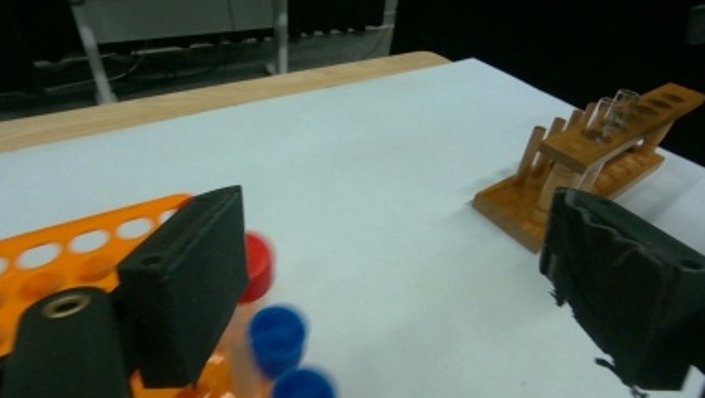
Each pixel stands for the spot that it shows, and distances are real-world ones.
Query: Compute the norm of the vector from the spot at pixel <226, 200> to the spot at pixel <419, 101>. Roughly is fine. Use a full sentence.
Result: Taking depth into account, the spot at pixel <226, 200> and the spot at pixel <419, 101> are 44 cm apart.
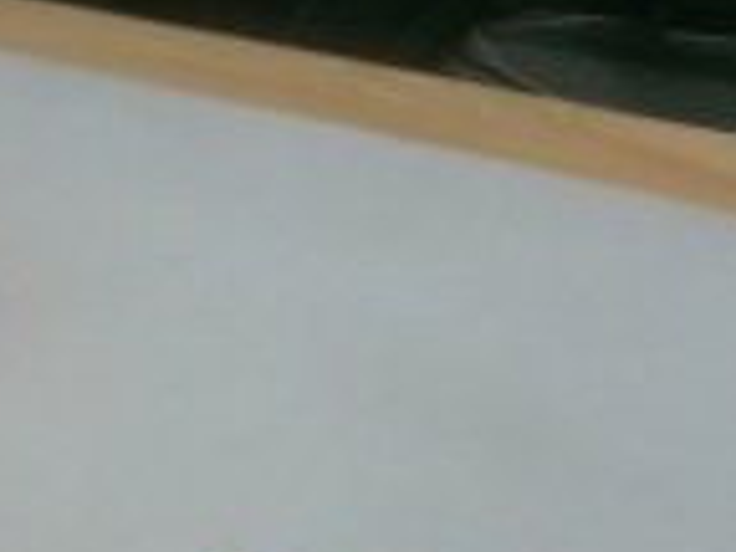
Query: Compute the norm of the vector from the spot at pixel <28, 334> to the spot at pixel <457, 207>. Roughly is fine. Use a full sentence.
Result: Taking depth into account, the spot at pixel <28, 334> and the spot at pixel <457, 207> are 17 cm apart.
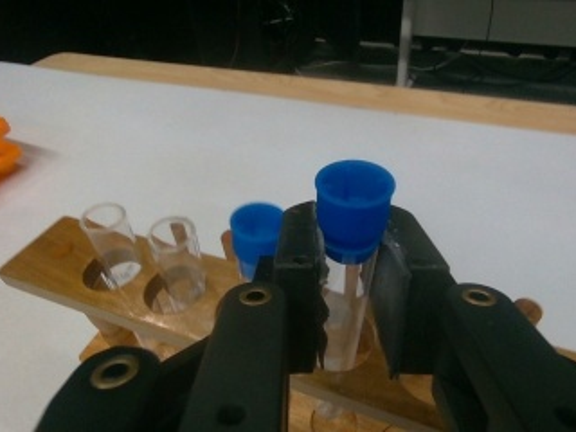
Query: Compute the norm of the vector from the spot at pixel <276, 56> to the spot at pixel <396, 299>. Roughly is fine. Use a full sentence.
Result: Taking depth into account, the spot at pixel <276, 56> and the spot at pixel <396, 299> are 193 cm apart.
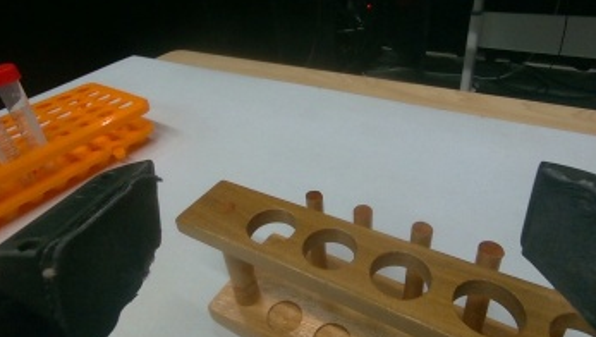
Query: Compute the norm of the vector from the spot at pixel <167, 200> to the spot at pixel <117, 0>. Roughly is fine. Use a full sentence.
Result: Taking depth into account, the spot at pixel <167, 200> and the spot at pixel <117, 0> are 121 cm apart.
